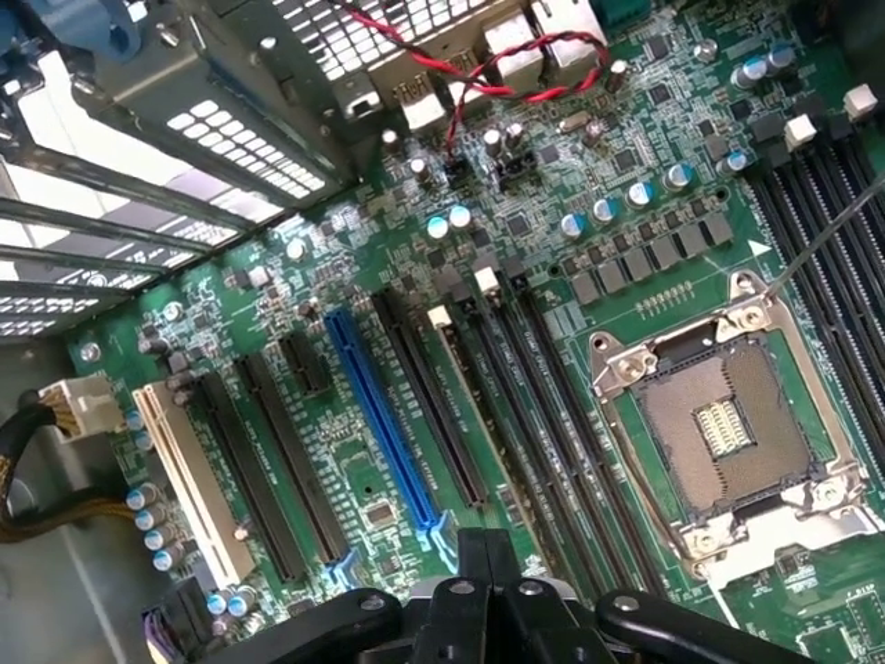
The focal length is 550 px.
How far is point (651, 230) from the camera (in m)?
0.20
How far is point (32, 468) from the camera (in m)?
0.20
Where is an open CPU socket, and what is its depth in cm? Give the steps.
Pixel: (728, 430)
Endpoints: (682, 327), (782, 553)
Span in the image = sqrt((782 - 682)**2 + (553 - 327)**2) = 247 px
Actual span ~ 8.8 cm
Distance from the camera = focal length * actual span / span in the image = 550 * 8.8 / 247 = 19.6 cm
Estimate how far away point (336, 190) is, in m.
0.21
